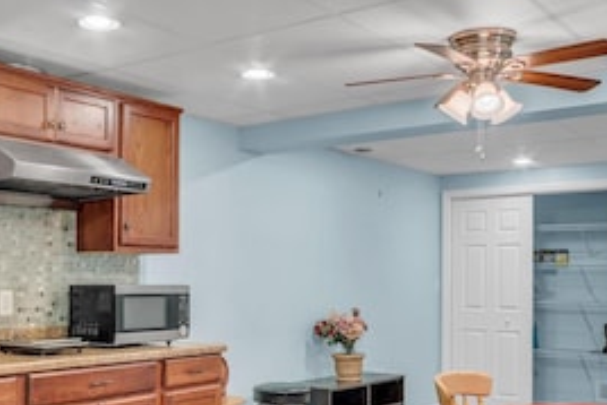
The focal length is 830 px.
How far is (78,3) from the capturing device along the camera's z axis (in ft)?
10.5

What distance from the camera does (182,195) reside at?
513 centimetres

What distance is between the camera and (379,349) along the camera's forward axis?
23.4 ft

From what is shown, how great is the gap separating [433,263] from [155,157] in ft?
13.9

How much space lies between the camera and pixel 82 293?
414 centimetres

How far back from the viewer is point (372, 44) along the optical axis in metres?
3.77

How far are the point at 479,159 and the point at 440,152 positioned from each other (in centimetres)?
47

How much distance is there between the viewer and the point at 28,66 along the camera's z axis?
4.03 m

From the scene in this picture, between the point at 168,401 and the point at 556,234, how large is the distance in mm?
5731

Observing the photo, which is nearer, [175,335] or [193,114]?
[175,335]

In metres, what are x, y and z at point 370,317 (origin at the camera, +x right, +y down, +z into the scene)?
(0.56, 0.99, 7.03)

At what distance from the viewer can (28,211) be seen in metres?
4.19

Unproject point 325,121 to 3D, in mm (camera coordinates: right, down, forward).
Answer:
(121, -491, 5254)

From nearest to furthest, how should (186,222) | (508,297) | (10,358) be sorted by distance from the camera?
(10,358) < (186,222) < (508,297)

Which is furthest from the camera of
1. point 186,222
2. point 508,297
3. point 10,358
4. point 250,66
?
point 508,297

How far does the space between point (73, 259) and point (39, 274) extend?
0.25 m

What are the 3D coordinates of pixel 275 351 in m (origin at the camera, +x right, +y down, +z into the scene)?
(-0.21, 1.07, 5.84)

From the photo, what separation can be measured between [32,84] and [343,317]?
3.18m

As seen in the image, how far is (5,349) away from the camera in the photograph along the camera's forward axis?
375cm

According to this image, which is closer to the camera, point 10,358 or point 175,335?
point 10,358

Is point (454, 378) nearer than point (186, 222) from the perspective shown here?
Yes

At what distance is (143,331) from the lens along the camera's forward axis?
4151 millimetres

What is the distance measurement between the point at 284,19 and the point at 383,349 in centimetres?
435
